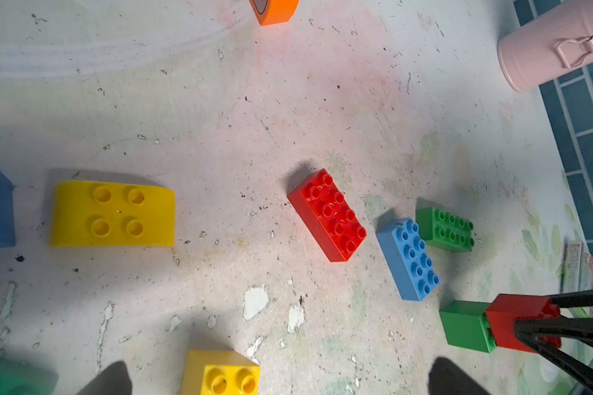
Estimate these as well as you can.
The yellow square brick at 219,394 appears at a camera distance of 5.9 in.
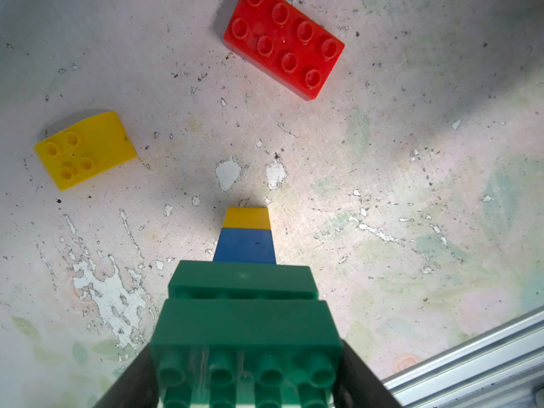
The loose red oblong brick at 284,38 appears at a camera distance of 5.5 in.
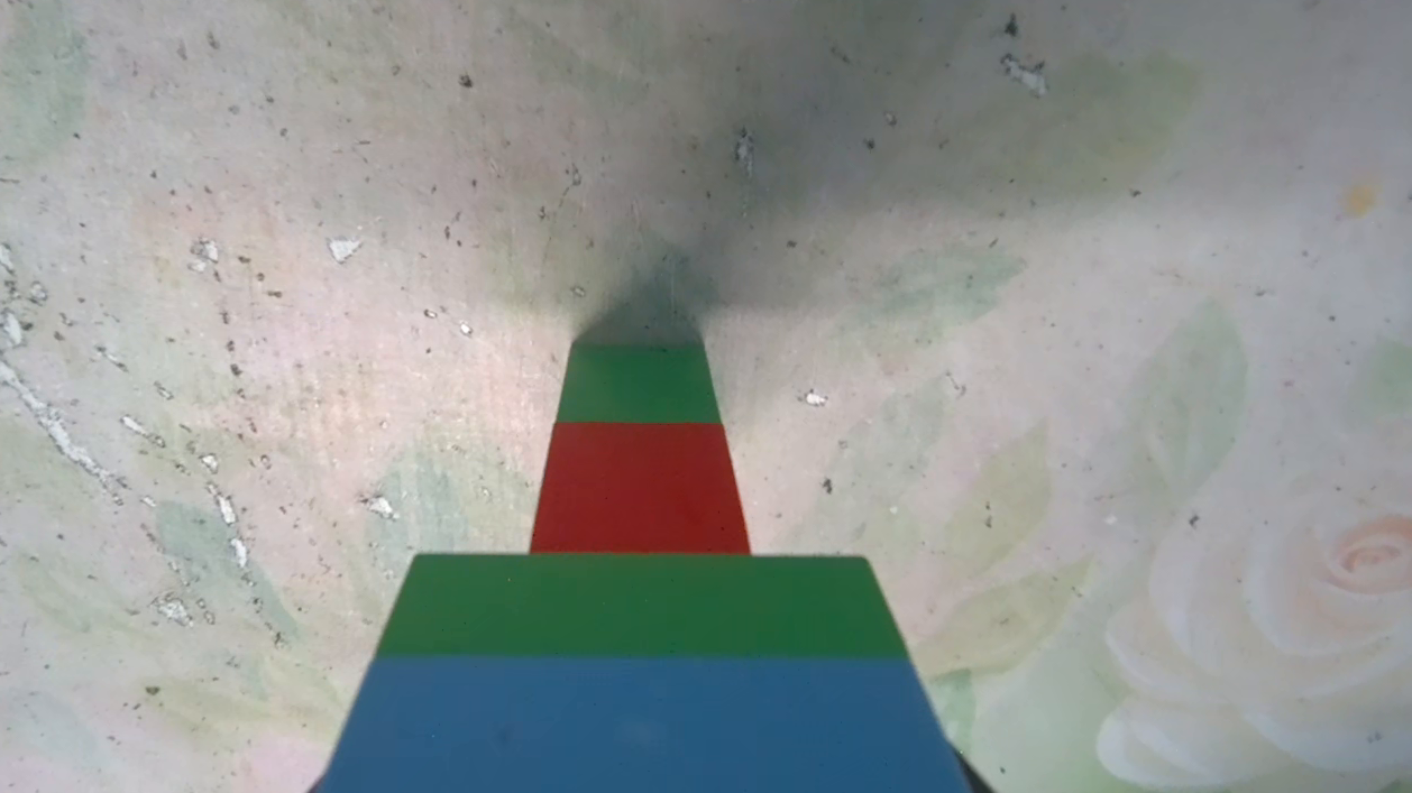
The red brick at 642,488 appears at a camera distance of 4.9 in.
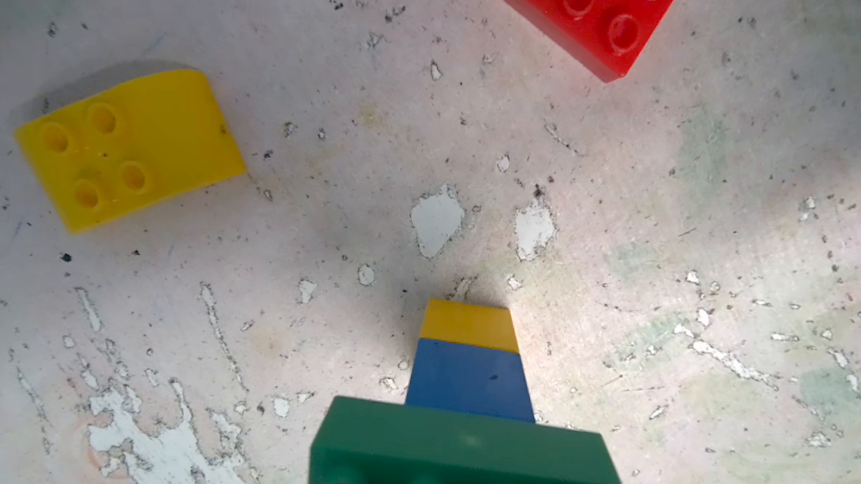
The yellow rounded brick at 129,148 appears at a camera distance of 5.9 in.
